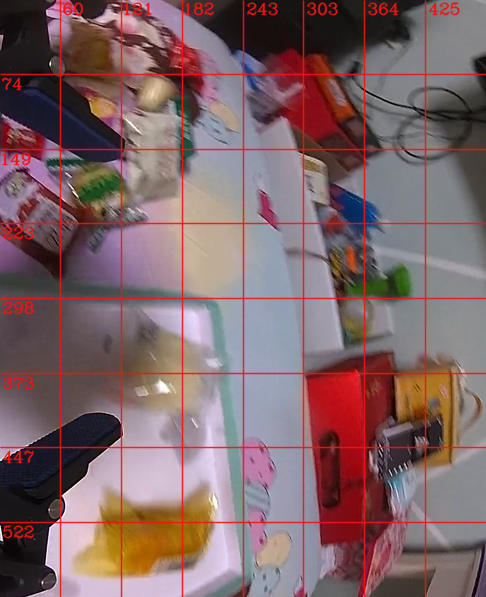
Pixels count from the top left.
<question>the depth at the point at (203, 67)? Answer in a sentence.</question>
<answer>The distance between the lens and the point at (203, 67) is 38.8 cm.</answer>
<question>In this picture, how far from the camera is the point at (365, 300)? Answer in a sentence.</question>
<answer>Measured from the camera, the point at (365, 300) is 50.2 cm away.</answer>
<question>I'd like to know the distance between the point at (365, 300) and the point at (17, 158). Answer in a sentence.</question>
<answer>The distance separating the point at (365, 300) and the point at (17, 158) is roughly 52.4 cm.</answer>
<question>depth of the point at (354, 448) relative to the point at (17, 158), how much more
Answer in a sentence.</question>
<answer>The point at (354, 448) is more remote from the camera than the point at (17, 158) by 24.7 cm.</answer>
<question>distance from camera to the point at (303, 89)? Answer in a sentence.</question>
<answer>Judging by eye, the point at (303, 89) is 57.3 cm from the camera.</answer>
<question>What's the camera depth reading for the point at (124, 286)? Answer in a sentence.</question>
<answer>The distance from the camera to the point at (124, 286) is 23.1 cm.</answer>
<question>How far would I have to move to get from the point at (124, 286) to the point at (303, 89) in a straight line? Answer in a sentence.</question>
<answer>The point at (124, 286) and the point at (303, 89) are 63.3 cm apart.</answer>
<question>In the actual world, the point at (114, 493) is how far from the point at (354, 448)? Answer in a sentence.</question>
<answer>The Euclidean distance from the point at (114, 493) to the point at (354, 448) measures 37.4 cm.</answer>
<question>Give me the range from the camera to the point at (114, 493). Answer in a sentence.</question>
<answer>The point at (114, 493) has a depth from the camera of 17.5 cm.</answer>
